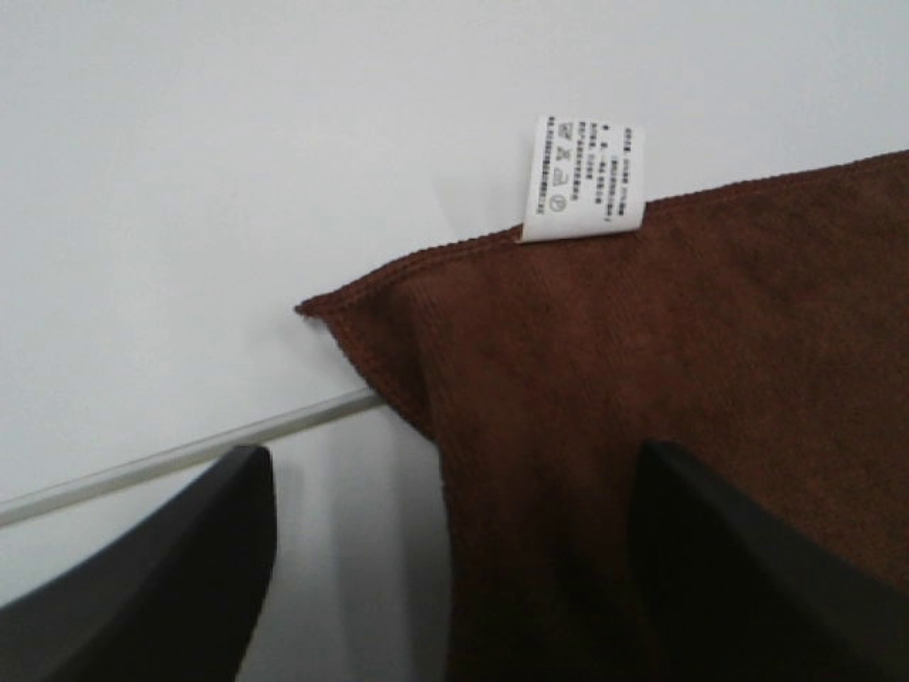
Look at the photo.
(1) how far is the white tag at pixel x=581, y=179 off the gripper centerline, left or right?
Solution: Just about 3.1 centimeters right.
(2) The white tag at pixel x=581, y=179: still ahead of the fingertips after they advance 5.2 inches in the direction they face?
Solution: Nope.
